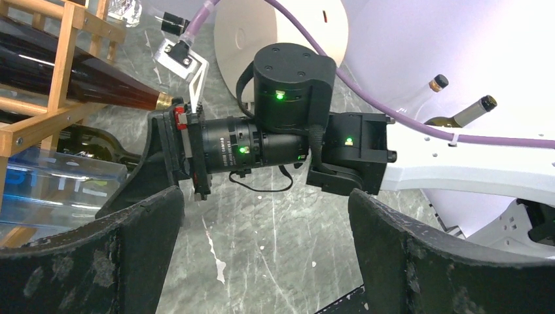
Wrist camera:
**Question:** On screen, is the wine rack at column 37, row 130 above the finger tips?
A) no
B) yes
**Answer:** B

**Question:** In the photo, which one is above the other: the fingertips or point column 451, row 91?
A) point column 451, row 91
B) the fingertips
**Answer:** A

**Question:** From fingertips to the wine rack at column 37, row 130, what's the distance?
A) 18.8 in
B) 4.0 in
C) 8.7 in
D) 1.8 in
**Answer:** C

